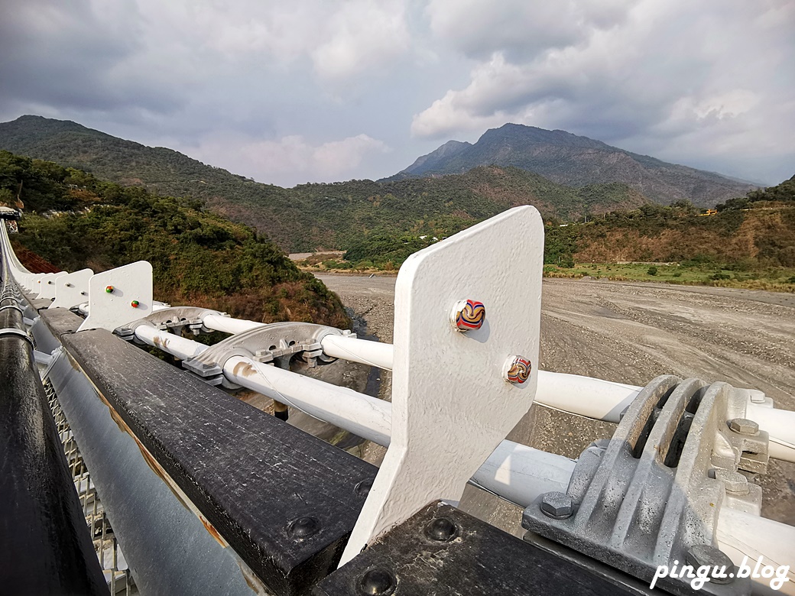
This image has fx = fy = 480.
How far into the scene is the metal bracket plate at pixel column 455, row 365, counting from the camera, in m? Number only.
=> 0.499
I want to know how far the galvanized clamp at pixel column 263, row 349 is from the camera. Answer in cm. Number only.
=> 144.9
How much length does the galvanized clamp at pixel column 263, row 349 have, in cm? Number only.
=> 50.8
